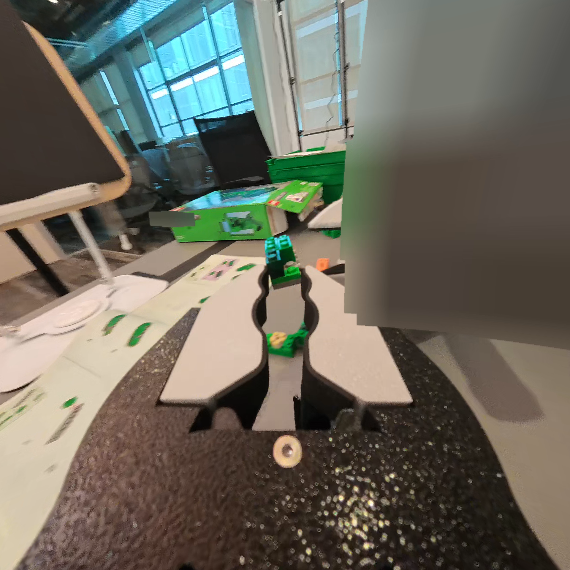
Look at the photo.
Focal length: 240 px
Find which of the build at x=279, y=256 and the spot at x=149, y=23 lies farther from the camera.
the spot at x=149, y=23
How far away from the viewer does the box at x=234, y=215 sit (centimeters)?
50.7 cm
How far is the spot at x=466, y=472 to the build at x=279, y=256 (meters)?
0.104 m
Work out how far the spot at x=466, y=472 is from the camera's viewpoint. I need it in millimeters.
50 mm
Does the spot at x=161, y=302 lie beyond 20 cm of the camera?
yes
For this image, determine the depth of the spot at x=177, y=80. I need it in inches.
182.2 in
